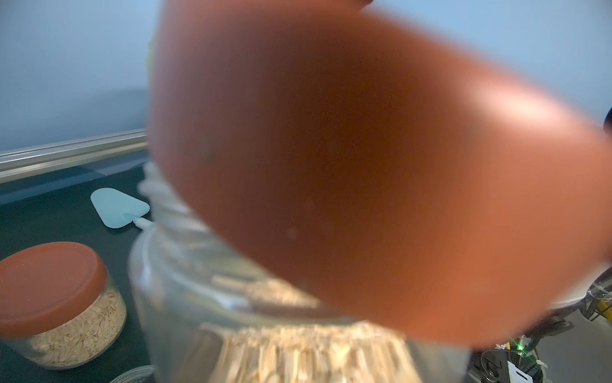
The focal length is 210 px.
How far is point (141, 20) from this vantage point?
1.234 ft

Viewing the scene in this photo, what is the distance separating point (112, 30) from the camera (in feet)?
1.158

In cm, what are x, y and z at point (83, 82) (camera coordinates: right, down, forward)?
(-36.1, -19.3, 35.3)

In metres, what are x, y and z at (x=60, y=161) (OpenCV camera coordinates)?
(-0.395, -0.071, 0.349)

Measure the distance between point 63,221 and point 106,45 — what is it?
27.8 cm

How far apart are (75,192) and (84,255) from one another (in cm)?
27.0

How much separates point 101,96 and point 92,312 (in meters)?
0.373

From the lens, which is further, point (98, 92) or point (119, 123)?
point (119, 123)

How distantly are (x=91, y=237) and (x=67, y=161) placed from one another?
132mm

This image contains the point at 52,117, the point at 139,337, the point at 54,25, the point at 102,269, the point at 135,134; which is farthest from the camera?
the point at 135,134

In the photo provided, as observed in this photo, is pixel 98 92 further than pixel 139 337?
Yes

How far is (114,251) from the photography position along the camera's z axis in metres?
0.326

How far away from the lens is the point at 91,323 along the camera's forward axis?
0.192m

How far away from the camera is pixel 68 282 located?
0.185 m

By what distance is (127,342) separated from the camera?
0.254 metres

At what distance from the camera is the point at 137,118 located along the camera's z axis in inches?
17.52

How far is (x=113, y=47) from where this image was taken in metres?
0.364
